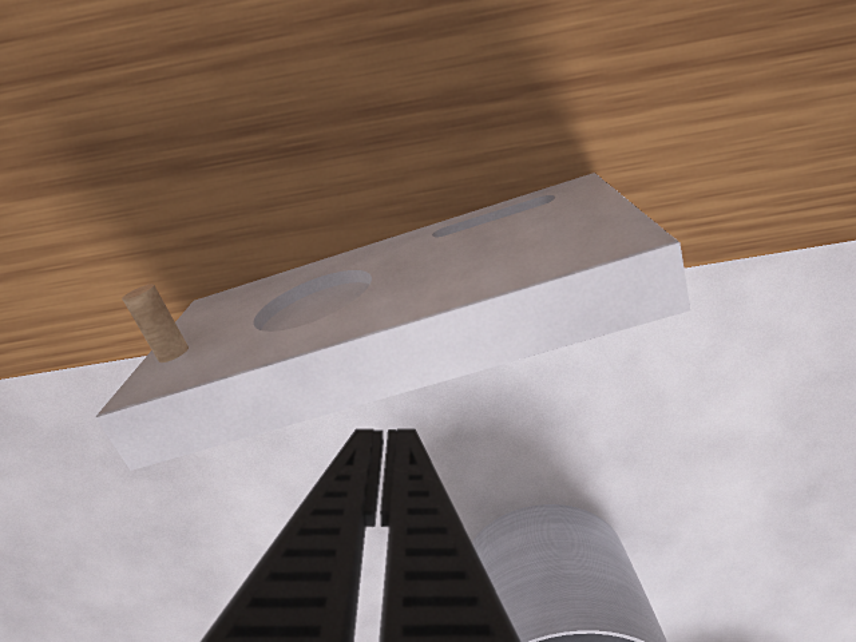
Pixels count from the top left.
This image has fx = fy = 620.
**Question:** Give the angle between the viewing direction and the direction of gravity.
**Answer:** 25°

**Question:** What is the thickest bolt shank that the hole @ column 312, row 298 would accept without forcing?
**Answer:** 4cm

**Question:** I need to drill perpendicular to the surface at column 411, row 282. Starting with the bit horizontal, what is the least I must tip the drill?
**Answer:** 0°

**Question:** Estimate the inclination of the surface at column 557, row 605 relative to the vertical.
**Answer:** 2°

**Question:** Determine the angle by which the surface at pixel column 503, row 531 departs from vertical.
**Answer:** 3°

